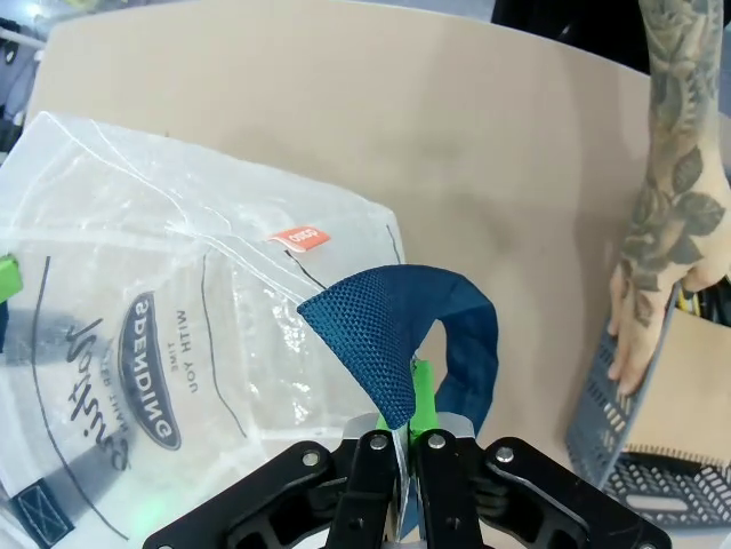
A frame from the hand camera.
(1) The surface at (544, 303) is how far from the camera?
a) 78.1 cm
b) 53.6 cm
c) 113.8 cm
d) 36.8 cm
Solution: d
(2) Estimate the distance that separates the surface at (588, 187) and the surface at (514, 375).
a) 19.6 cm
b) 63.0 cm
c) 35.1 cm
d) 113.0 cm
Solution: a
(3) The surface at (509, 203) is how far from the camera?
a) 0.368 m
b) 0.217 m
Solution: a
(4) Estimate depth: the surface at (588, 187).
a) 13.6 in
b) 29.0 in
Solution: a
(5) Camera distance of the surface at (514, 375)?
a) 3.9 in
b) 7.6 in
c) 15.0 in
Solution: c
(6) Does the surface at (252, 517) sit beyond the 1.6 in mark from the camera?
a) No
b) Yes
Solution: b
